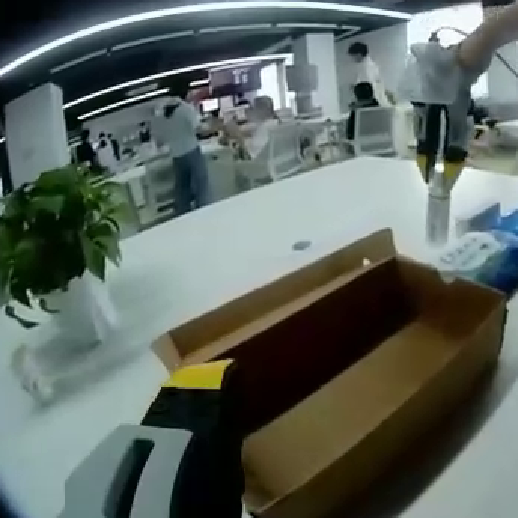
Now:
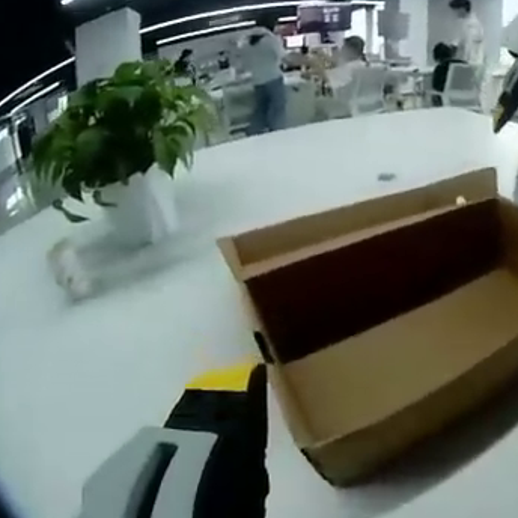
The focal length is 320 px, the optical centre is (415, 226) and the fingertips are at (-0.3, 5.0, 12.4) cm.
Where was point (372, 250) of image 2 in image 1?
[293, 326]
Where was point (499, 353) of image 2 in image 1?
[409, 403]
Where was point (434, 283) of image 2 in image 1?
[356, 345]
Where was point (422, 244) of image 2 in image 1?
[330, 316]
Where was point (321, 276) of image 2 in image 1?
[251, 358]
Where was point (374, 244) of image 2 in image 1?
[294, 321]
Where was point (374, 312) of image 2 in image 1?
[304, 384]
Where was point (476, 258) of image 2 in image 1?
[390, 314]
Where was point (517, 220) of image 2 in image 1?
[417, 275]
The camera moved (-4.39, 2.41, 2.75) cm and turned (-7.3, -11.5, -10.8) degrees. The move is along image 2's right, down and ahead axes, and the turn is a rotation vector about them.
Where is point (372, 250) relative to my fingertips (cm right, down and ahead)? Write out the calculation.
In image 1: (293, 326)
Lens distortion: too large to triangulate
Estimated depth: about 28.9 cm
Right of the camera = (x - centre x) * depth / focal length = (372 - 415) * 28.9 / 320 = -3.9 cm
Down from the camera = (y - centre y) * depth / focal length = (250 - 226) * 28.9 / 320 = 2.2 cm
Offset = (right, down, depth) - fingertips = (-3.9, 2.2, 28.9) - (-0.3, 5.0, 12.4) = (-3.6, -2.8, 16.5) cm
Would closing now pinch that exact spot? no
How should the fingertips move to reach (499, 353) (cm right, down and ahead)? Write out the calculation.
In image 1: (409, 403)
Lens distortion: too large to triangulate
Estimated depth: about 18.1 cm
Right of the camera: about 5.1 cm
Down from the camera: about 7.8 cm
Offset = (right, down, depth) - fingertips = (5.1, 7.8, 18.1) - (-0.3, 5.0, 12.4) = (5.4, 2.8, 5.7) cm
Would closing now pinch that exact spot? no
